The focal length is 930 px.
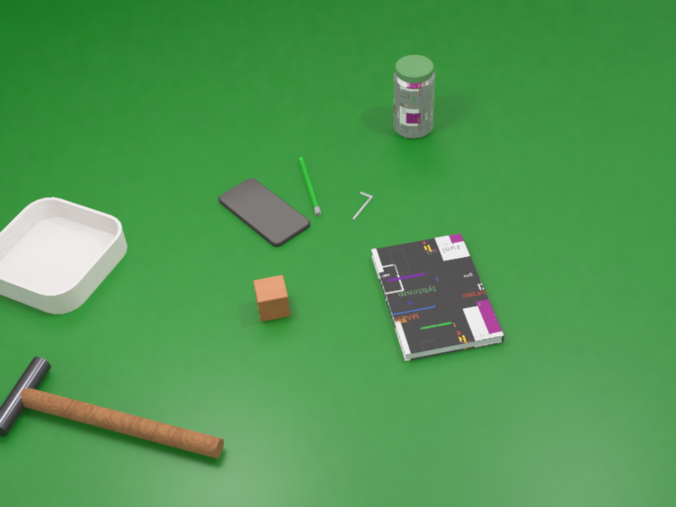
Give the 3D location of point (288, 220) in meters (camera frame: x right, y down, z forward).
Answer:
(-0.076, -0.050, 1.429)

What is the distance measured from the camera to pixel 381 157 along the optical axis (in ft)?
5.035

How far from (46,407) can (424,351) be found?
495 mm

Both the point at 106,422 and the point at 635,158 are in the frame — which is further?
the point at 635,158

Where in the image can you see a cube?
(271, 297)

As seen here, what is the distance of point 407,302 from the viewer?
129.7 cm

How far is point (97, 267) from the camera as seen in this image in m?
1.348

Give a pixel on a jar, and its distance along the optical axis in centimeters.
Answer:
[413, 96], 149.5 centimeters

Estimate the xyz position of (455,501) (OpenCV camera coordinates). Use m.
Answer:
(0.139, 0.292, 1.099)

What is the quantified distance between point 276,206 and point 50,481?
534mm

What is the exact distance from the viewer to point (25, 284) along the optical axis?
53.86 inches

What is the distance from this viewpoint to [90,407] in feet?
3.884

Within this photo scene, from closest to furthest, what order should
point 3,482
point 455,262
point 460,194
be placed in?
point 3,482 → point 455,262 → point 460,194

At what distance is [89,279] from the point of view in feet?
4.392

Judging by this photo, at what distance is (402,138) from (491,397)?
1.756 ft

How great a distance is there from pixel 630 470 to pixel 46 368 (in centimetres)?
75.5

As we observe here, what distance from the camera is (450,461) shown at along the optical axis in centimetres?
113.6

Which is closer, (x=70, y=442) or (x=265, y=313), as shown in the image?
(x=70, y=442)

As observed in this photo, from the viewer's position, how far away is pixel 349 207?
1.456 meters
